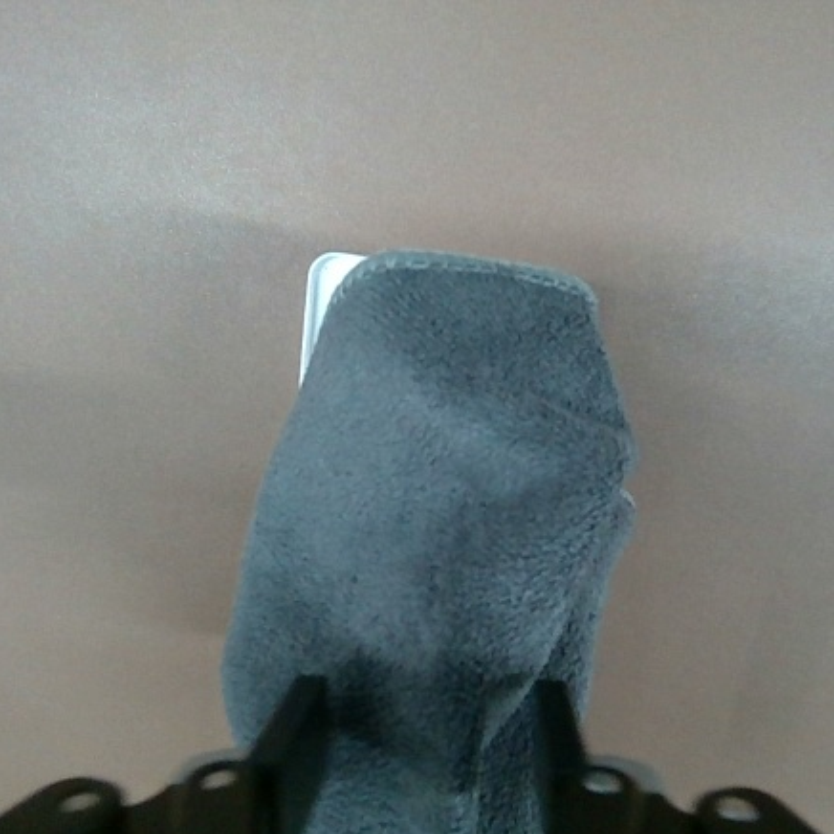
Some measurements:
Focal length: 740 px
To aim the arm at the fuzzy cloth @ (433, 498), jog it 0.1cm right and 5.6cm up.
Measured from the camera, the fuzzy cloth @ (433, 498) is 15.5cm away.
